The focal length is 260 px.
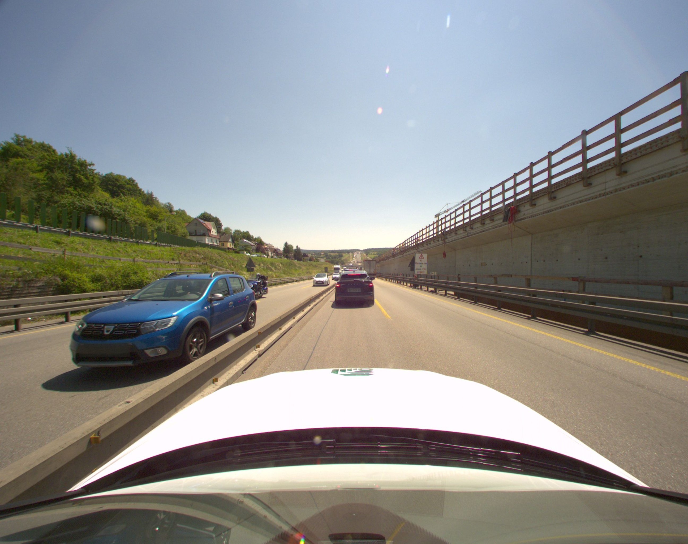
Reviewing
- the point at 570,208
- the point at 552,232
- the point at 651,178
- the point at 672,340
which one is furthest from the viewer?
the point at 552,232

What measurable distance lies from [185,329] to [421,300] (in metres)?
10.8

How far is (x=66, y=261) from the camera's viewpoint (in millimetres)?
10474

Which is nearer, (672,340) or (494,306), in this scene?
(672,340)

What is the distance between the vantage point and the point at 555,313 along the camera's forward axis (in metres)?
8.27

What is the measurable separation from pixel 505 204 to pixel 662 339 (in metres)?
9.96

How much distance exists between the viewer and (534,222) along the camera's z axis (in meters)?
12.1

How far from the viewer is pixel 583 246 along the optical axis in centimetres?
1042

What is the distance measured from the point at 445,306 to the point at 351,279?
13.5 ft

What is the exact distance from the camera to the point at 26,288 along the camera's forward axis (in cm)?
895

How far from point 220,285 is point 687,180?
12.2 m

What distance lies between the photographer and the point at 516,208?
12871 mm

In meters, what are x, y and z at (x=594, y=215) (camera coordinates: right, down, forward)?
(9.17, -2.03, 9.60)

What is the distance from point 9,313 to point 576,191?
1848 cm

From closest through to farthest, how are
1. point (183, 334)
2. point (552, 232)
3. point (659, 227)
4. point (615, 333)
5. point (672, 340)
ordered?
point (183, 334) → point (672, 340) → point (615, 333) → point (659, 227) → point (552, 232)

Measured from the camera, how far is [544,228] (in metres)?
12.4

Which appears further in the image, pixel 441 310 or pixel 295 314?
pixel 441 310

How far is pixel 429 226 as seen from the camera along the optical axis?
2779 cm

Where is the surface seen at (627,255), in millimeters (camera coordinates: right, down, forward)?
(9470, -511, 8761)

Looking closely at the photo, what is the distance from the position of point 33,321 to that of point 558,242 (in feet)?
67.9

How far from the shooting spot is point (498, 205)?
578 inches

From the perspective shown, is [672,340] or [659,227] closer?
[672,340]

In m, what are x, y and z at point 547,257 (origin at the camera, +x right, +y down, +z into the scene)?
(9.52, -0.62, 12.36)
